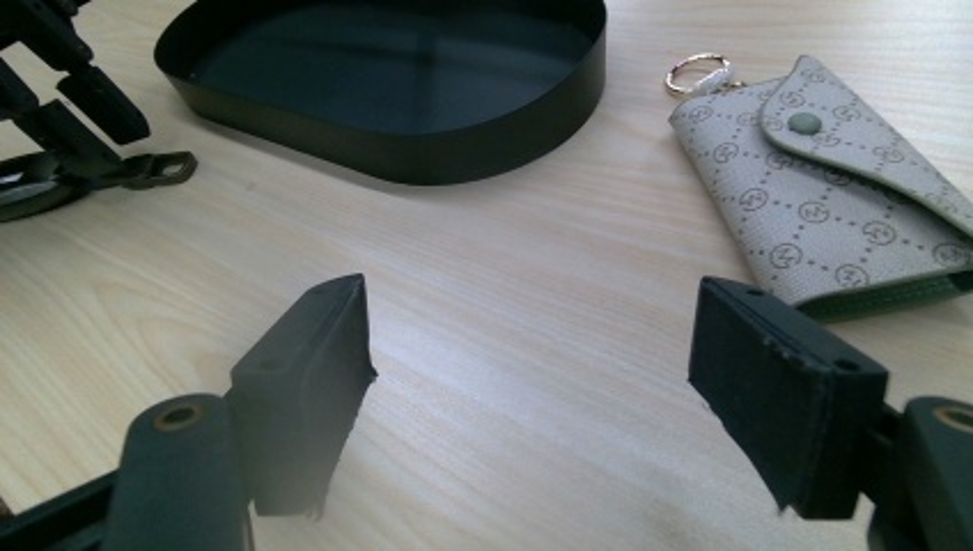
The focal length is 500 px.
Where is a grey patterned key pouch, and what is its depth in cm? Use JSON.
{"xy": [850, 219], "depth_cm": 15.1}
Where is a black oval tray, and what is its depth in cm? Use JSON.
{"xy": [423, 90], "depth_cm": 27.1}
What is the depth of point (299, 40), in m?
0.338
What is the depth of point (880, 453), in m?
0.065
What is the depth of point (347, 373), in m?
0.087
